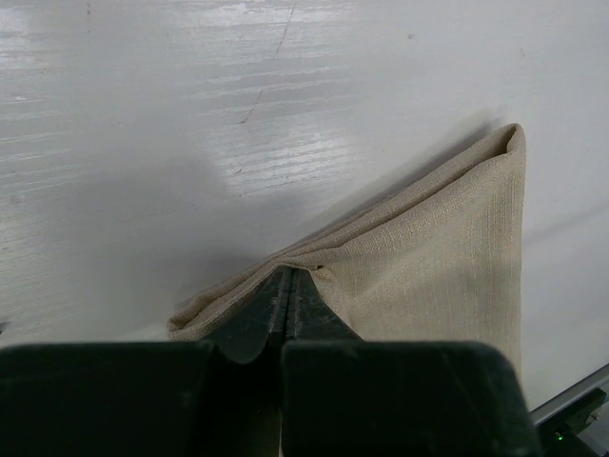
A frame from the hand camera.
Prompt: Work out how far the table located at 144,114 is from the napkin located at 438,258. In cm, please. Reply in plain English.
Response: distance from the table located at 144,114 to the napkin located at 438,258 is roughly 14.7 centimetres

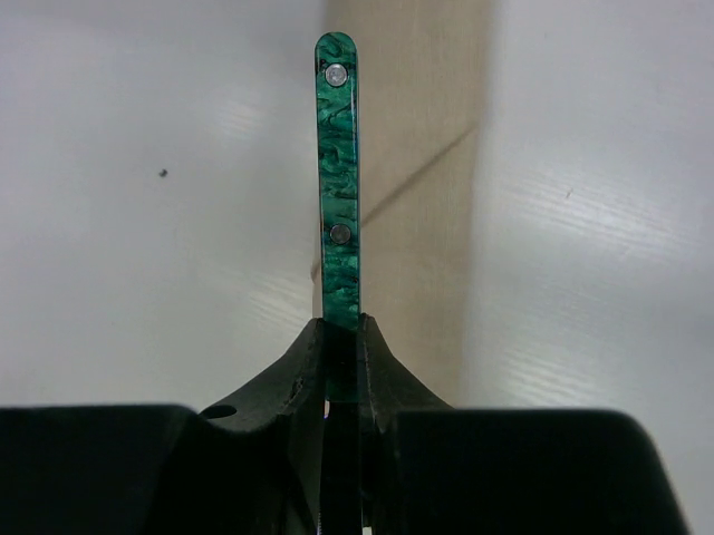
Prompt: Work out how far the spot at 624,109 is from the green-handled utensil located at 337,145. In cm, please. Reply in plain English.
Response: distance from the spot at 624,109 to the green-handled utensil located at 337,145 is roughly 17.7 centimetres

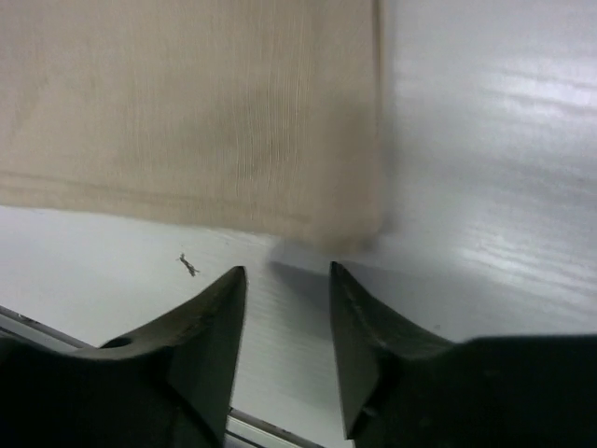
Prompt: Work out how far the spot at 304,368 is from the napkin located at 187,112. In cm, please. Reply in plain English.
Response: distance from the spot at 304,368 to the napkin located at 187,112 is roughly 12.4 centimetres

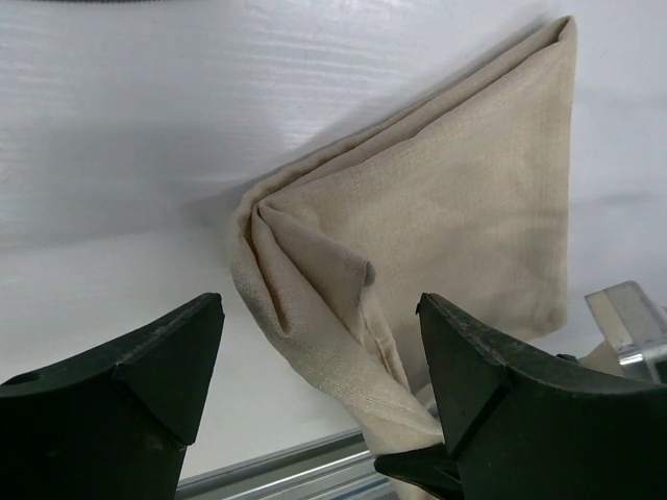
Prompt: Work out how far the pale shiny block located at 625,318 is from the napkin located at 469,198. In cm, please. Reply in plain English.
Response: distance from the pale shiny block located at 625,318 to the napkin located at 469,198 is roughly 9.9 centimetres

